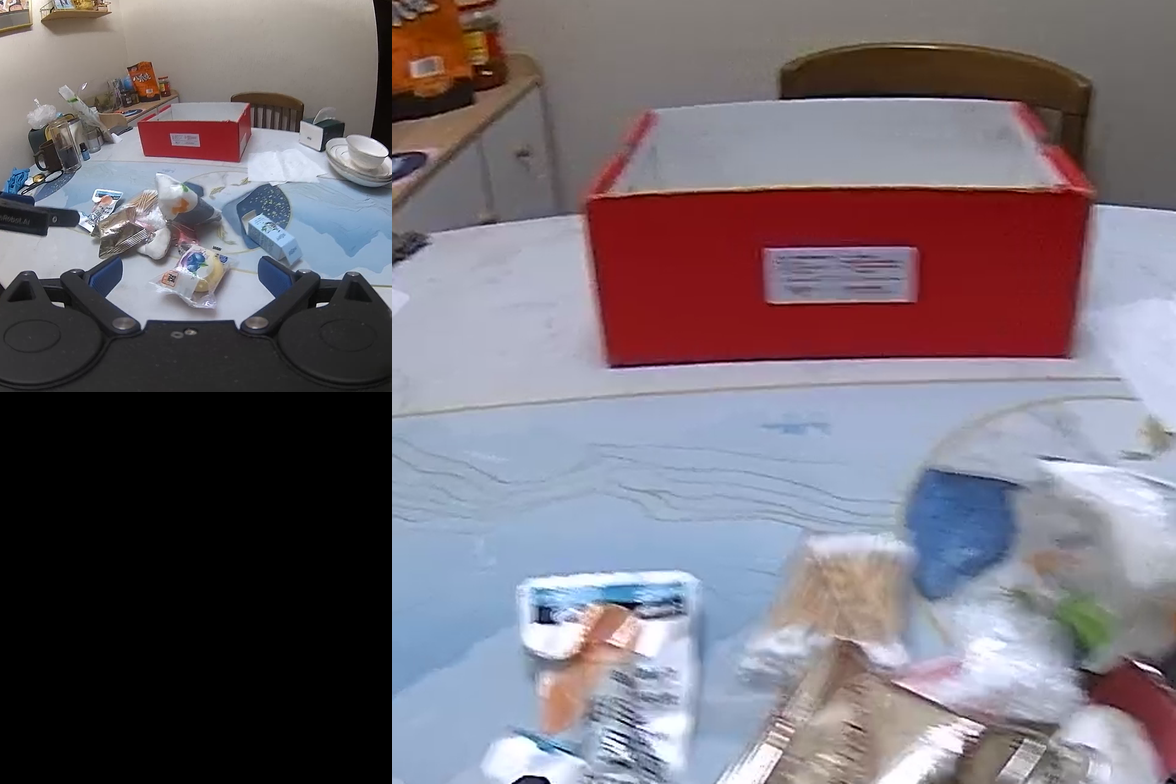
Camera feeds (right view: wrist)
### Is the distance from the camera to the surface at (745, 505) smaller than the distance from the camera to the surface at (568, 230)? Write 1 for yes and 0 for no.
1

### Please compare the surface at (939, 590) and the surface at (896, 73) and say which is nearer to the camera. Answer in a sentence.
The closer one is the surface at (939, 590).

### Is the surface at (530, 477) more distant from the camera than 31 cm? Write 1 for yes and 0 for no.
1

### How far from the camera would you say the surface at (733, 76) is? Tell me briefly.
Maybe 133.0 cm.

### From the camera, how far is the surface at (1090, 377)? Tell me briefly.
51.6 cm.

